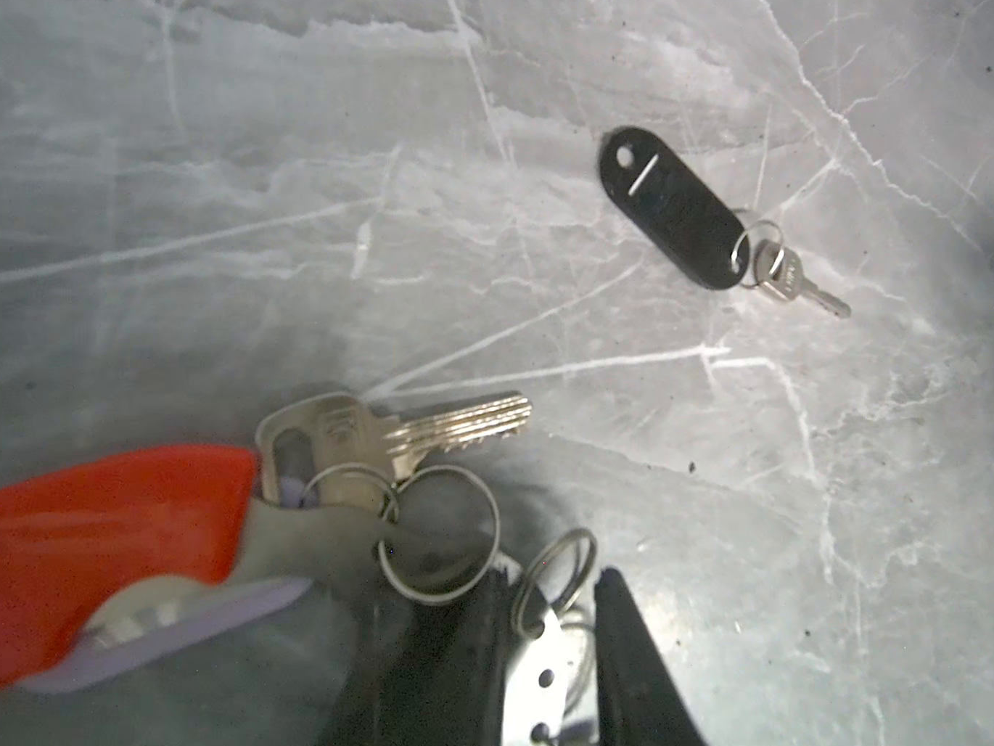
To put the pale lilac tag located at 189,627 on the opposite side of the silver key located at 399,429 in the camera's view, should it be moved right or left? Answer in JSON.
=> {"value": "right"}
If you extend the line from the pale lilac tag located at 189,627 through the silver key located at 399,429 beyond the silver key located at 399,429, does it keep heading right or left horizontally? Answer in JSON.
=> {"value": "right"}
